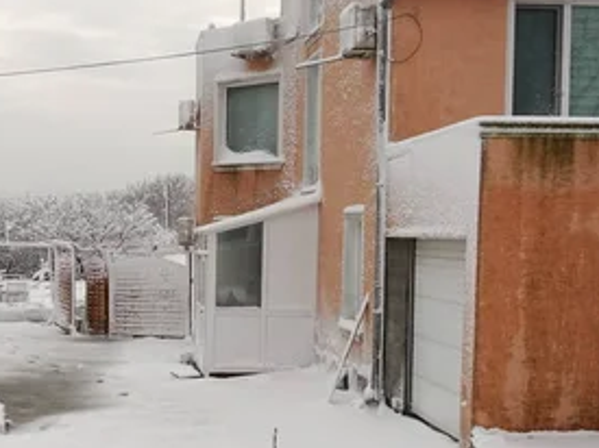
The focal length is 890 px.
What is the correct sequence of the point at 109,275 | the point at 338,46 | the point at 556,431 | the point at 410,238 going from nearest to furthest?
1. the point at 556,431
2. the point at 410,238
3. the point at 338,46
4. the point at 109,275

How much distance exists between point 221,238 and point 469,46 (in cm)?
518

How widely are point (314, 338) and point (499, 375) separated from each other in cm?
642

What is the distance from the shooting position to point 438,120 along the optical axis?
35.2 ft

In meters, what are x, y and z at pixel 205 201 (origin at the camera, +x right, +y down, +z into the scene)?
(-1.74, -0.42, 16.50)

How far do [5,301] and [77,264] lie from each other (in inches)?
185

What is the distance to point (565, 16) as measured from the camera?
11.1 meters

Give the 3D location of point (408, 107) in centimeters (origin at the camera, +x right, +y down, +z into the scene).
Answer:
(122, -133, 1065)

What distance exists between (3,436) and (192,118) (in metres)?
9.19

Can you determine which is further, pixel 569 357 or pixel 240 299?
pixel 240 299

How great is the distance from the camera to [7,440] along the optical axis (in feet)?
32.1

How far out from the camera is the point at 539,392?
25.5 ft

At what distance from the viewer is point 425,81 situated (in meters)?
10.7

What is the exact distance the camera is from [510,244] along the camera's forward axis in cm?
774

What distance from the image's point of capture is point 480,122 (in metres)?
7.72

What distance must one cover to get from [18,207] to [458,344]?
114ft

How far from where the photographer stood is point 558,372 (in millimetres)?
7807

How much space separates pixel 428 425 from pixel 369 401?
106 centimetres

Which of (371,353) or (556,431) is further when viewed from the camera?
(371,353)

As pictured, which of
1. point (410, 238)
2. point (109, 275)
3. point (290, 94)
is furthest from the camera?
point (109, 275)

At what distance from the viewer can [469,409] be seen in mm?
7747

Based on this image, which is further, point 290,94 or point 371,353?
point 290,94

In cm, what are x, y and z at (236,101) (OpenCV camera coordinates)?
(-117, -223, 1639)
